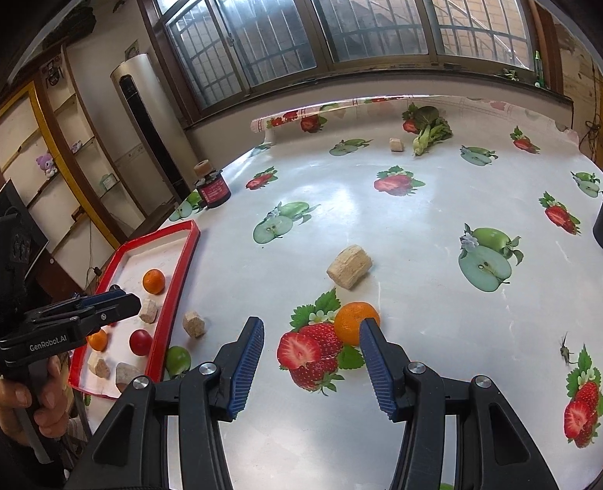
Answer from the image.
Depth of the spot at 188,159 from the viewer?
~181.1 cm.
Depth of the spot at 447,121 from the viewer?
~40.4 cm.
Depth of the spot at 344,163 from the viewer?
~41.7 cm.
